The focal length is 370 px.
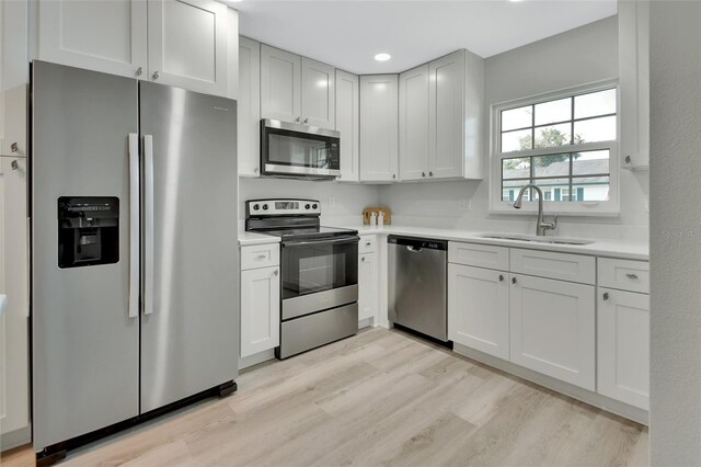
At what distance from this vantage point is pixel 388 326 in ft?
11.1

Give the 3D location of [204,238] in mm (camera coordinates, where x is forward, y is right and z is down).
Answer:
(2047, -819, 28)

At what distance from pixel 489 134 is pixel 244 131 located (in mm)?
2055

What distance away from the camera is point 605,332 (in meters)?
1.99

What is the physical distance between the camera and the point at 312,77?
3.17 m

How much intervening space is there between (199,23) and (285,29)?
0.70 metres

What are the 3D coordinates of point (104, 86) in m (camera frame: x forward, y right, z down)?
(1.71, -1.15, -0.69)

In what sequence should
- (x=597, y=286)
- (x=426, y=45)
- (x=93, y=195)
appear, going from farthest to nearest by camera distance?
(x=426, y=45)
(x=597, y=286)
(x=93, y=195)

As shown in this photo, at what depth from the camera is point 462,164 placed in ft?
9.99

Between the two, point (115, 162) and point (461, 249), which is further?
point (461, 249)

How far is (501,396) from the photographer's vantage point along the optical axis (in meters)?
2.20

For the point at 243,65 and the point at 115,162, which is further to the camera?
the point at 243,65

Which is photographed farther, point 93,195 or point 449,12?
point 449,12

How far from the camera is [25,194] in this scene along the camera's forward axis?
1.66 meters

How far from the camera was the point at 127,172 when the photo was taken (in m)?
1.77

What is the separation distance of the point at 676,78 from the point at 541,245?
6.05 ft

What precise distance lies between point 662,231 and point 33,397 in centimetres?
226

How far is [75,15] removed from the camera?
5.59 ft

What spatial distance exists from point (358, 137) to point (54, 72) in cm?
241

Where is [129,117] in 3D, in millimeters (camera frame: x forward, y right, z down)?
(1777, -1073, -562)

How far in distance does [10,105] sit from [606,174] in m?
3.42

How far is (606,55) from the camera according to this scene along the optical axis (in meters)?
2.50

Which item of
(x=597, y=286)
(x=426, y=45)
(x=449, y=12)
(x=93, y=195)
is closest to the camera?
(x=93, y=195)
